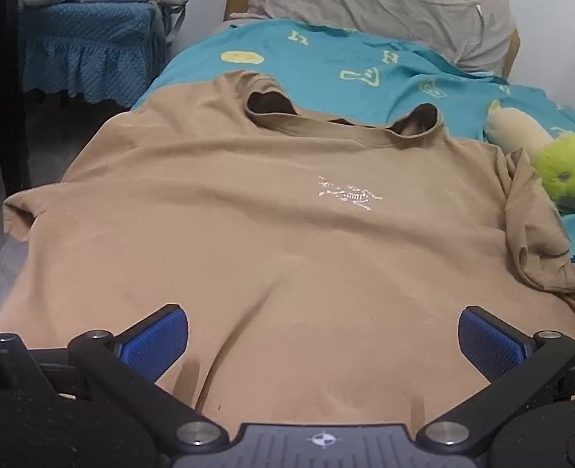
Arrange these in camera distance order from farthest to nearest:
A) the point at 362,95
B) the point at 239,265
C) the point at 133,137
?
the point at 362,95
the point at 133,137
the point at 239,265

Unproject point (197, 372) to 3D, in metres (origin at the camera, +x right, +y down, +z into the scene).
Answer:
(-0.048, 0.073, 0.214)

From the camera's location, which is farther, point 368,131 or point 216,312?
point 368,131

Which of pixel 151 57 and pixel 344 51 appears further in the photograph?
pixel 151 57

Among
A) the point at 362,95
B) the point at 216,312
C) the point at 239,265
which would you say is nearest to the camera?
the point at 216,312

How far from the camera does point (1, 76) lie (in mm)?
641

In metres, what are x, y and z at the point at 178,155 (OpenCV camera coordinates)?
(-0.098, -0.068, 0.370)

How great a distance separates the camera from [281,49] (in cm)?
70.9

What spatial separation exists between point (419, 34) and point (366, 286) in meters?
0.861

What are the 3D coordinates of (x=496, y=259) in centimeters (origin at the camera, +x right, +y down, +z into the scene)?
(17.2, 2.3, 32.4)

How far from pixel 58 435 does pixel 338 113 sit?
1.710 ft

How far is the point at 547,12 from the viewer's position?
100.4 cm

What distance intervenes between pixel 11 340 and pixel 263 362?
0.158m

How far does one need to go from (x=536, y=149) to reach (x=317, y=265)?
16.08 inches

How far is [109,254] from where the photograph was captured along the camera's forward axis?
0.266m

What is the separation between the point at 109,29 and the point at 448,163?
0.787 metres

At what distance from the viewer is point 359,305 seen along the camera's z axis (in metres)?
0.271

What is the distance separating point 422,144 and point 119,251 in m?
0.329

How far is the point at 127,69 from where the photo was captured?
35.51 inches

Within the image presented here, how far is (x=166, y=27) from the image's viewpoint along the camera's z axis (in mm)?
933

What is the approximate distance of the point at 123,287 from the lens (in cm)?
24.7

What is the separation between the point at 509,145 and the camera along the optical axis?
553 millimetres

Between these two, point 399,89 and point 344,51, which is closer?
point 399,89
